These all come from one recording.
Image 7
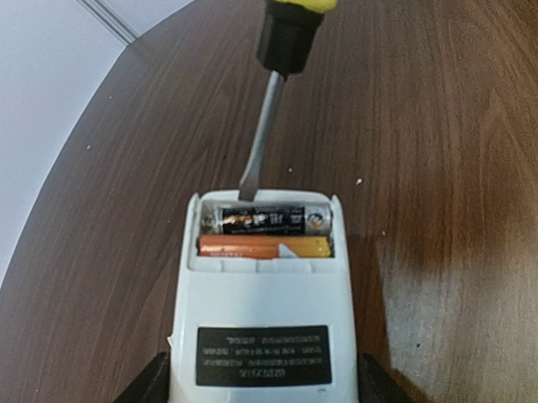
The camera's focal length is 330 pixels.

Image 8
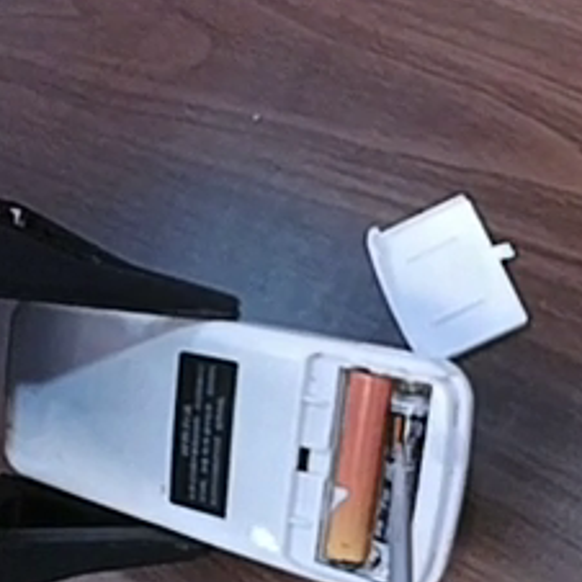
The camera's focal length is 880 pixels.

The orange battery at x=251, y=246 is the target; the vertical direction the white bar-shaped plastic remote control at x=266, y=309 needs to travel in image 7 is up.
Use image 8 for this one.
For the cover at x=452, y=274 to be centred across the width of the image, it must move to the left.
